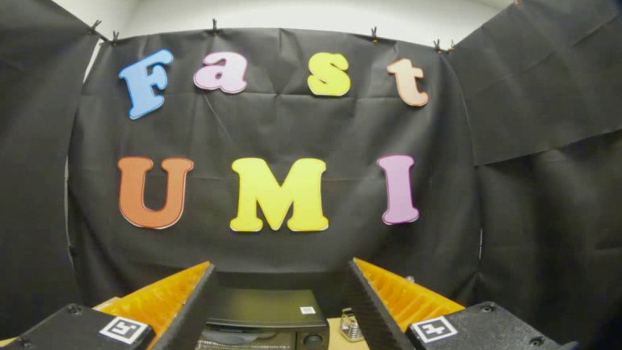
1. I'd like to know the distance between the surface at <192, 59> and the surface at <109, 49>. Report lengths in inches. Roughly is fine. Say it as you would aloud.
twenty-two inches
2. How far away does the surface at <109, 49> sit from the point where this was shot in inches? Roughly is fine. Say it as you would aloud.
thirty-eight inches
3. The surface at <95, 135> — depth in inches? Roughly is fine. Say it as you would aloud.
thirty-four inches
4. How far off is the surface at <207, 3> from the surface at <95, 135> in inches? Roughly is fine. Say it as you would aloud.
seventy-one inches
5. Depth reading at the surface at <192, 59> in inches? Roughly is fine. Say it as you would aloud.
forty-two inches
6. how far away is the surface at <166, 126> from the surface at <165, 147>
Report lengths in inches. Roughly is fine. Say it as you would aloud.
four inches
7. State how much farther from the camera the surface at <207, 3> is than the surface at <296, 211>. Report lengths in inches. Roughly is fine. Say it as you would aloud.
thirty-two inches
